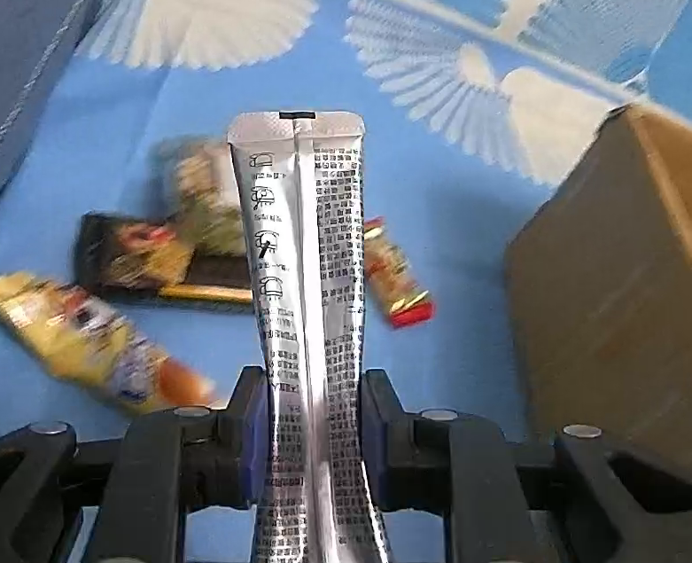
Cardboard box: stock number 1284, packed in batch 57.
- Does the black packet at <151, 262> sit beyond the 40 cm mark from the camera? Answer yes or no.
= no
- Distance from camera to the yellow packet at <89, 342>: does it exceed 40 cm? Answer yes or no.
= no
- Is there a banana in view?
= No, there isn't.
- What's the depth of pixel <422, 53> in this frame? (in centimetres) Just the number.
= 51.5
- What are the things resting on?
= They are on a blue cloth with a white fan-like pattern.
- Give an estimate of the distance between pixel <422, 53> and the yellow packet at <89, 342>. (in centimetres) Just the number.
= 37.9
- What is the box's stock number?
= 1284
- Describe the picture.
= A black gripper holds a long silver foil packet above a blue patterned cloth, with several colourful packets and a cardboard box around it.
